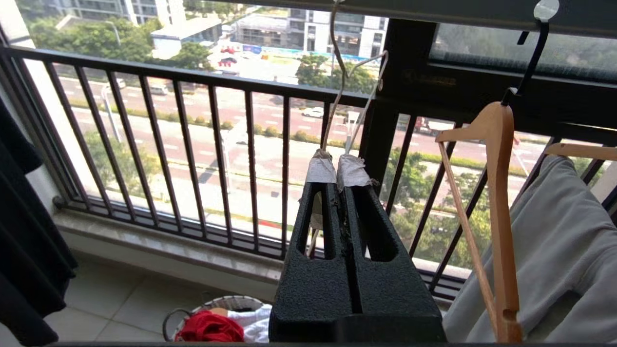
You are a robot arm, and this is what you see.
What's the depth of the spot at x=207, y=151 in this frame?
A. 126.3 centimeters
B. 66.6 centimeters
A
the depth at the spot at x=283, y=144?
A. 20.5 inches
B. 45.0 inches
B
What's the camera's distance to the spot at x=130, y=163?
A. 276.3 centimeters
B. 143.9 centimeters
B
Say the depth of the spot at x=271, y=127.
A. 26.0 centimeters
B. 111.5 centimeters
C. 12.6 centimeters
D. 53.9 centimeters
B
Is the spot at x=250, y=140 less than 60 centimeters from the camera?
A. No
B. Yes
A
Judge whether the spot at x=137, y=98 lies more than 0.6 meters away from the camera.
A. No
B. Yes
B
